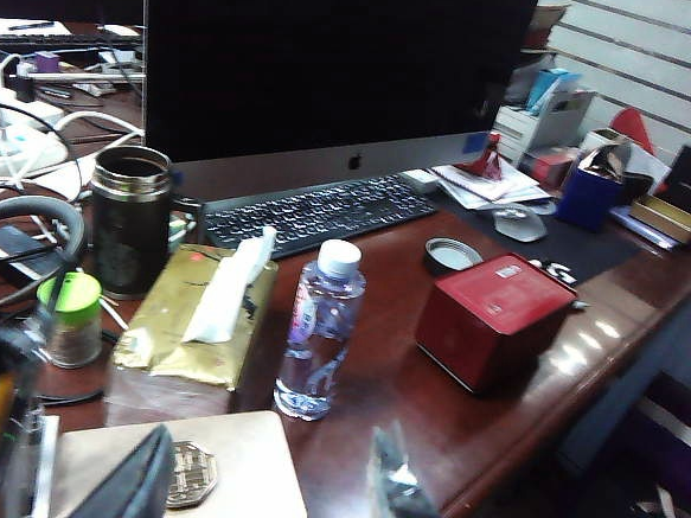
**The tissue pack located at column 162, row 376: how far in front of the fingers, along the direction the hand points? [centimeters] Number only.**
23.8

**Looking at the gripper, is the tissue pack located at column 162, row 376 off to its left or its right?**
left

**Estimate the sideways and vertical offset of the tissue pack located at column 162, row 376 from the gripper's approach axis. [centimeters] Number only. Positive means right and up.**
-11.8, -23.7

